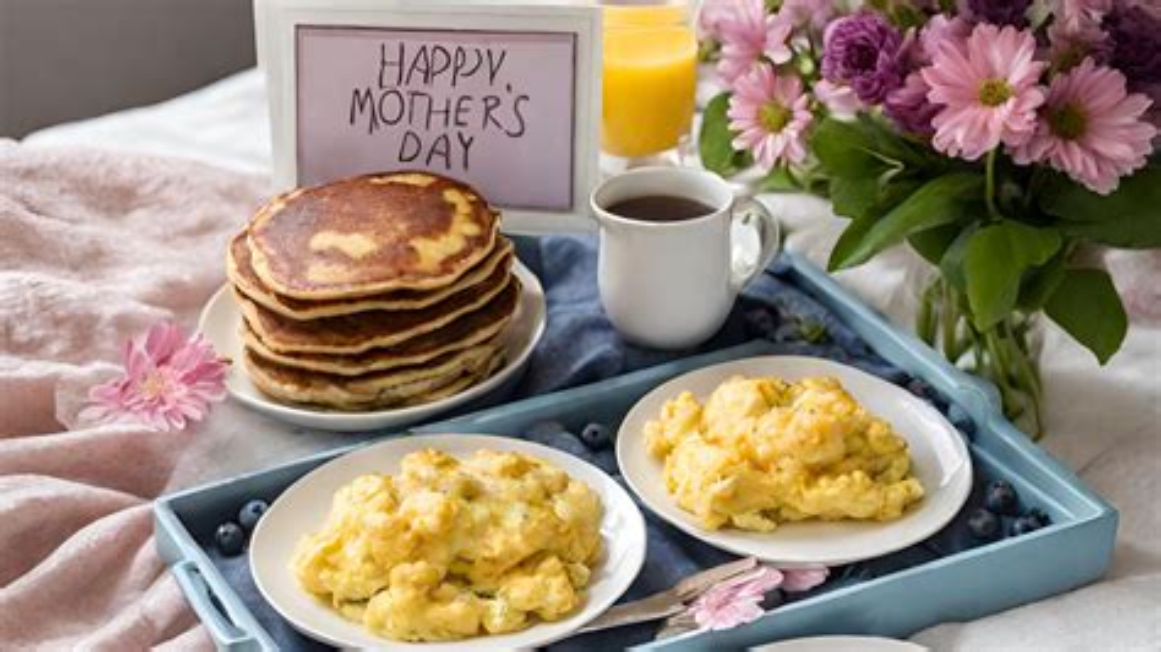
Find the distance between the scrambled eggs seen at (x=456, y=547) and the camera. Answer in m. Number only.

1.5

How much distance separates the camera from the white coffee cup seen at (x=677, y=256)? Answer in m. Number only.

1.7

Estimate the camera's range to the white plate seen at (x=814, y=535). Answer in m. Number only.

1.5

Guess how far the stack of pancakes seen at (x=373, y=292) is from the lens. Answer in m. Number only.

1.6

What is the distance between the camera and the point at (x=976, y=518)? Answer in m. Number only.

1.6

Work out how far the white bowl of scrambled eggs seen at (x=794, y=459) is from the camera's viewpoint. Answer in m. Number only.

1.5

